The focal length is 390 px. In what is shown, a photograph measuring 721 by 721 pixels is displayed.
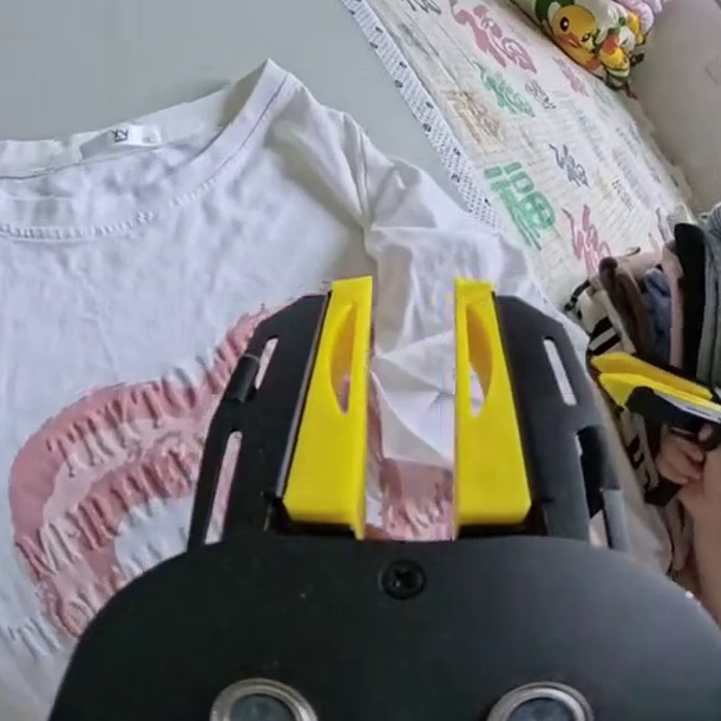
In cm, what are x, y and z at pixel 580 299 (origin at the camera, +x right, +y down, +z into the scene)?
(24.3, -6.0, 38.2)

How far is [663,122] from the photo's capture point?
3.338 feet

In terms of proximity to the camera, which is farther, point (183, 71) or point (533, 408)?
point (183, 71)

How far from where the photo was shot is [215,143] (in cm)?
23.2

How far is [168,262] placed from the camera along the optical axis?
20.9 cm

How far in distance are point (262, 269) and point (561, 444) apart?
0.205 m

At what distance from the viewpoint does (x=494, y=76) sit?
0.464 m

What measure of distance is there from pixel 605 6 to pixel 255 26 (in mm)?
1001

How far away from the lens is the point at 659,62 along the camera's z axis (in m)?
0.904

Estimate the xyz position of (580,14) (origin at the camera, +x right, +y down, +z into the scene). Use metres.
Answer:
(0.565, -0.885, 0.627)

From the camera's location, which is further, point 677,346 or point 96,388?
point 677,346

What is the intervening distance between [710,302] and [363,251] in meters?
0.371

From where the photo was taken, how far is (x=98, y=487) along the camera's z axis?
16.9 centimetres

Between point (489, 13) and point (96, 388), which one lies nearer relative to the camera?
point (96, 388)

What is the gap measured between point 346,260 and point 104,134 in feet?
0.608

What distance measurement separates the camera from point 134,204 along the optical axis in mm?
203

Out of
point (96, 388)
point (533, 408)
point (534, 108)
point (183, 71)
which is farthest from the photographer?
point (534, 108)

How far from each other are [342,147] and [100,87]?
0.641 feet

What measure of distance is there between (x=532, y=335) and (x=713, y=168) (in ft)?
5.608

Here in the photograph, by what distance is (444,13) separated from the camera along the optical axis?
0.466 meters

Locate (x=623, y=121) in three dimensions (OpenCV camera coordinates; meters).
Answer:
(0.789, -0.690, 0.832)

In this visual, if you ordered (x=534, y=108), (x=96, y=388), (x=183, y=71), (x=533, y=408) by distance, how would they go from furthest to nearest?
(x=534, y=108) > (x=183, y=71) > (x=96, y=388) > (x=533, y=408)

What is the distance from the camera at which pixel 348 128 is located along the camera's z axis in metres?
0.271
